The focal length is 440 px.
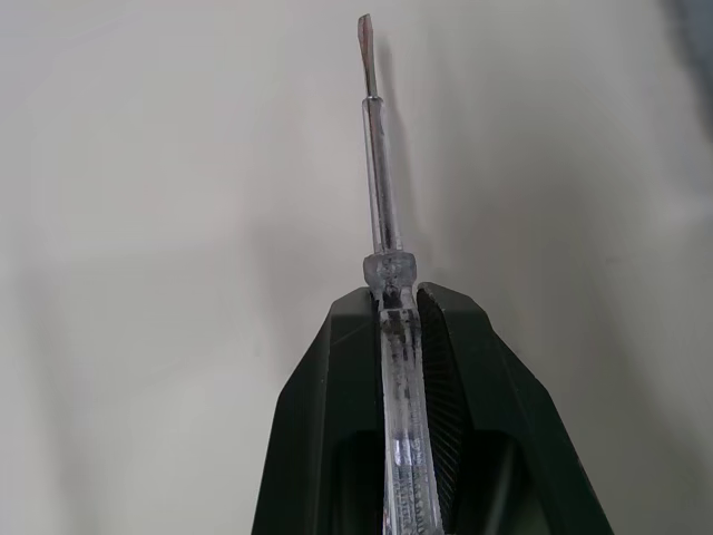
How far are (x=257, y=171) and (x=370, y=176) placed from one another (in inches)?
1.28

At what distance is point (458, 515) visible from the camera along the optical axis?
2.69 inches

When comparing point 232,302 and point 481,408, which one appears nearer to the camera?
point 481,408

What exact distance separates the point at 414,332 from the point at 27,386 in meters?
0.10

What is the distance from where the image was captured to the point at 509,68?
0.427 ft

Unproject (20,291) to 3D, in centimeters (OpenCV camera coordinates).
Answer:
(-9.1, 0.6, 11.7)

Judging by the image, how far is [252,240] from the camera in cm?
12.0

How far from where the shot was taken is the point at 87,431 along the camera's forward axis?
11.2cm

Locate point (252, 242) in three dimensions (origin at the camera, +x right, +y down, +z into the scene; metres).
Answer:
(-0.029, -0.007, 0.120)

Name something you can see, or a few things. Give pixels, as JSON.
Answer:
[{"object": "clear-handled screwdriver", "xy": [379, 167]}]

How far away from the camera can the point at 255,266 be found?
0.392ft

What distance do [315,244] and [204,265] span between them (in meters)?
0.03

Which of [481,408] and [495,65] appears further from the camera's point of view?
[495,65]

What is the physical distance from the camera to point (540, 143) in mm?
128

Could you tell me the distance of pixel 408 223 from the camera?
122mm

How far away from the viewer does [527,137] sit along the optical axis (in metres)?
0.13

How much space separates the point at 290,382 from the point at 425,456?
0.03 m
